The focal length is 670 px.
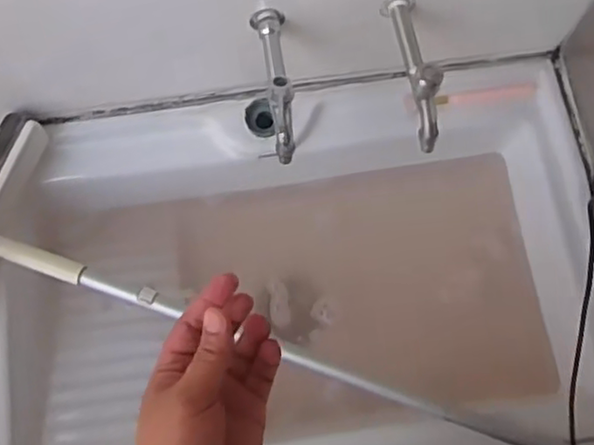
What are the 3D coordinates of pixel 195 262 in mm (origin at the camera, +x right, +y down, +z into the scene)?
(-155, 61, 1024)

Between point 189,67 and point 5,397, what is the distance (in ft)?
1.604

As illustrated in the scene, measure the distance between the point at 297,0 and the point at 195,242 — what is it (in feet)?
1.269

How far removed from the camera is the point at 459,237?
3.300 feet

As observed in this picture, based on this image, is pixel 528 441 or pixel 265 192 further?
pixel 265 192

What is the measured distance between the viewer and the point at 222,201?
99.6cm

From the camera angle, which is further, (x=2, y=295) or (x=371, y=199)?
(x=371, y=199)

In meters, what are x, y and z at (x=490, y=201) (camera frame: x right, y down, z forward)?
(0.286, -0.030, 1.002)

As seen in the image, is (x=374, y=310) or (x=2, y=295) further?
(x=374, y=310)

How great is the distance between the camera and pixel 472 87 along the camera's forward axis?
98.6 centimetres

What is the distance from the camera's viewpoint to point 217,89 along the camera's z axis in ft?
2.985

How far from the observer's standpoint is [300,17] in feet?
2.739

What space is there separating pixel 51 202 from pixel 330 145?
40.5 centimetres

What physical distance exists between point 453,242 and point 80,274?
532 millimetres

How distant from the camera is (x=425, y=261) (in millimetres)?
1004

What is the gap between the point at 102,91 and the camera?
92.4cm

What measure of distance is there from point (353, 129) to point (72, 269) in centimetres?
42.9

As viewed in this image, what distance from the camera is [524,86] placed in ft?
3.166

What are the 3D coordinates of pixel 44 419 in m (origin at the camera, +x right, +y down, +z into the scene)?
(-0.337, 0.262, 0.886)

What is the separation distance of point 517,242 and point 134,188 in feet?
1.858

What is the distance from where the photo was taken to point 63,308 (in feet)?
3.076
